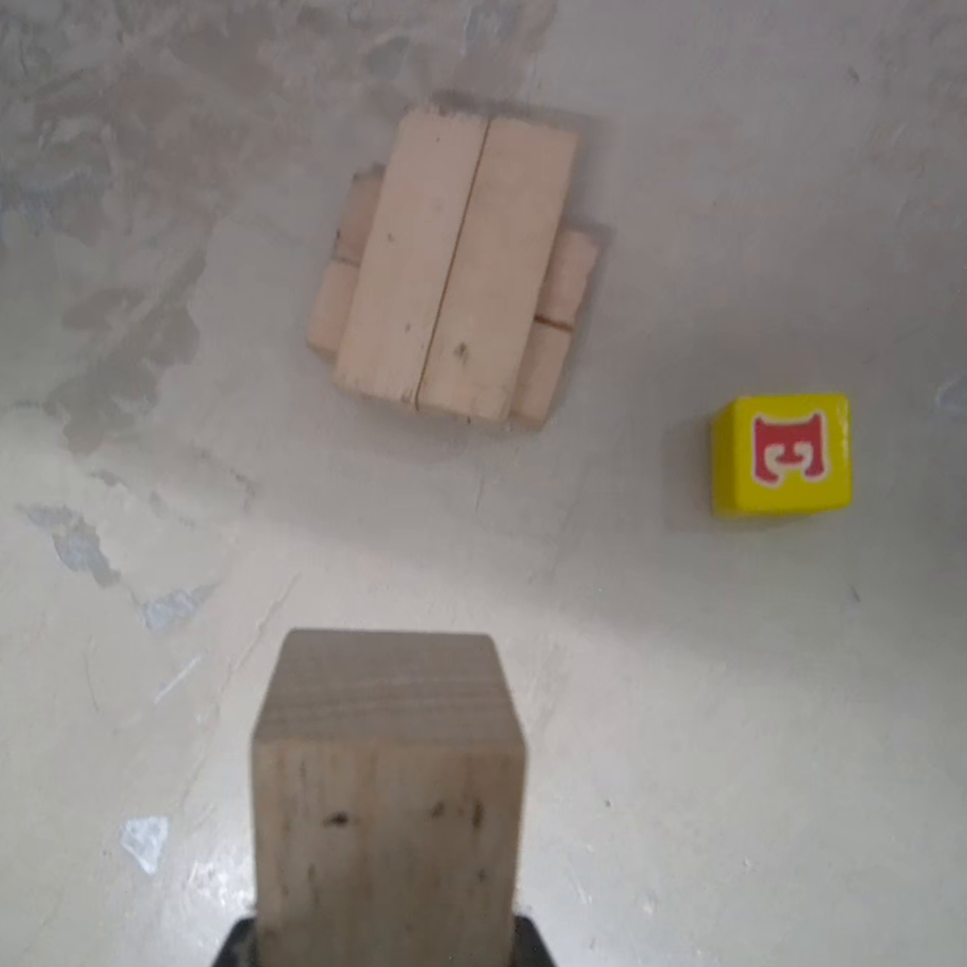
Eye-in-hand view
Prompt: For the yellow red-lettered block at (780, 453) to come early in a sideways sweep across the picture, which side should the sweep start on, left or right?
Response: right

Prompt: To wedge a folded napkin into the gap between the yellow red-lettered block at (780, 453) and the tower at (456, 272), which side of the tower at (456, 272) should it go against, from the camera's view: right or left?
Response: right

